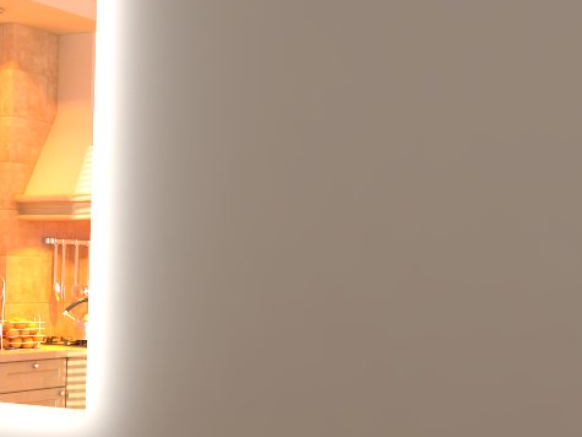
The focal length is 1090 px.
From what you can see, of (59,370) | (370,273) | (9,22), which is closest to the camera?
(370,273)

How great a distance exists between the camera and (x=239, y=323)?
8.76ft

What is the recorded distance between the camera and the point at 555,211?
2248mm

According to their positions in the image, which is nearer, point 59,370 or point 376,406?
point 376,406

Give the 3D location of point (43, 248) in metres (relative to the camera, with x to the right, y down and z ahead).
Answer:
(-1.36, 0.17, 6.21)

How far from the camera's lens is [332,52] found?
101 inches

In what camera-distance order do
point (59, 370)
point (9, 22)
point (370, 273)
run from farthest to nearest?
point (9, 22), point (59, 370), point (370, 273)

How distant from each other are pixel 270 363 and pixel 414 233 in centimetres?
49

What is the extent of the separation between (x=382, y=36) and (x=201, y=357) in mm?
903

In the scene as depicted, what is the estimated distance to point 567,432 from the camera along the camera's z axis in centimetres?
221

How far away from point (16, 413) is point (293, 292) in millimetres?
941

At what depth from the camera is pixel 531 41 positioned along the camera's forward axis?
230cm

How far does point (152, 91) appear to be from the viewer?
9.37 ft

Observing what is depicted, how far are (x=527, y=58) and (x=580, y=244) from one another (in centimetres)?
42

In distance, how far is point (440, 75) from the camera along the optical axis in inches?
95.0

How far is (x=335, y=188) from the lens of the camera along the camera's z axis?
2.54 m

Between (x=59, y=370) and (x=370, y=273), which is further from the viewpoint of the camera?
(x=59, y=370)

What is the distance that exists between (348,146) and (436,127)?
229 millimetres

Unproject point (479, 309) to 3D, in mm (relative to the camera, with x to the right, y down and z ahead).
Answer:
(409, 198, 2331)

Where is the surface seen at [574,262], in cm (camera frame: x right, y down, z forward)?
(59, 9, 222)

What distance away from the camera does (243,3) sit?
2717mm

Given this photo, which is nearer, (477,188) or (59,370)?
(477,188)

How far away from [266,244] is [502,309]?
0.63 metres
